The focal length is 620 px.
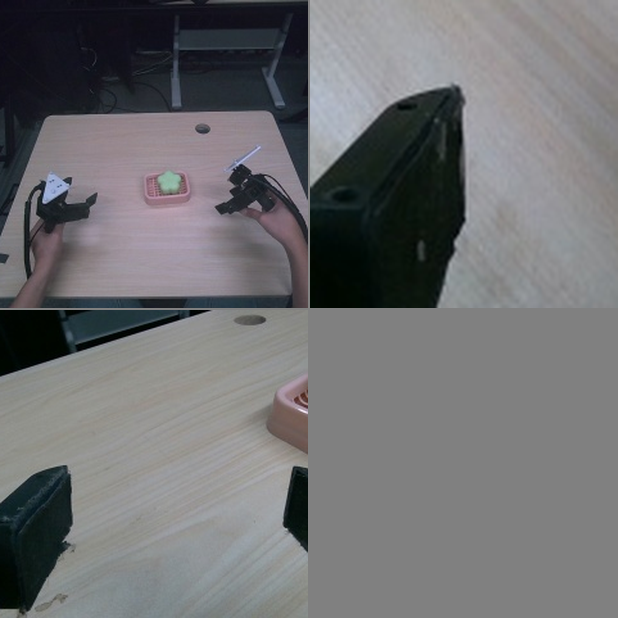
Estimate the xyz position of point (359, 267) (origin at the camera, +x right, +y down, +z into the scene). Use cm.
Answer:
(-1.1, 1.2, 7.1)

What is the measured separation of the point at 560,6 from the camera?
0.527 ft

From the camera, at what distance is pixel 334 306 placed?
74 millimetres

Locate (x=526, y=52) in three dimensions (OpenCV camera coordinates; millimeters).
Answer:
(17, -27, 163)

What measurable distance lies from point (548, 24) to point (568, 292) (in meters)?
0.070

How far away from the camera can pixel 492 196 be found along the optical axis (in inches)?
6.48

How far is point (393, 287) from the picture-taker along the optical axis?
75mm

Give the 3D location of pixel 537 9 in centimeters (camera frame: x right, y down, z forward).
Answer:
(2.0, -3.9, 16.3)

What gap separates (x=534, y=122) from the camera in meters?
0.162

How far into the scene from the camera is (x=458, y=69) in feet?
0.555

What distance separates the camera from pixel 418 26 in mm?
173

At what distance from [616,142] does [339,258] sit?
9.9 centimetres

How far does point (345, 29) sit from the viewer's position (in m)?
0.180

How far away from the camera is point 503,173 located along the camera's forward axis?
0.164 metres
